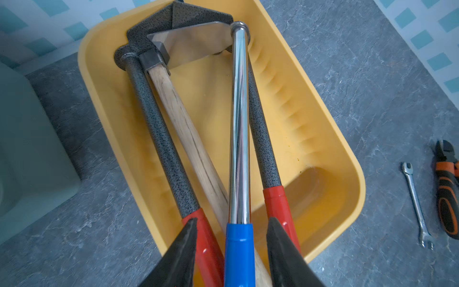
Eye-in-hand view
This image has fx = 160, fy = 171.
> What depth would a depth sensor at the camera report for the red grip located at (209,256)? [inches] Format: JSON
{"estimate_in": 6.2}
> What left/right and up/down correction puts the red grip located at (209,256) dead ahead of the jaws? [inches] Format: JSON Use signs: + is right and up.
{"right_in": -0.8, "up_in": -3.1}
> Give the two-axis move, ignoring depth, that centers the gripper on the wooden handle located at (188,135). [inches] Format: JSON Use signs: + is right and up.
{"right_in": -2.1, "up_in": 0.0}
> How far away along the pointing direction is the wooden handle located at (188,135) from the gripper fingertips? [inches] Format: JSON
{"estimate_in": 4.8}
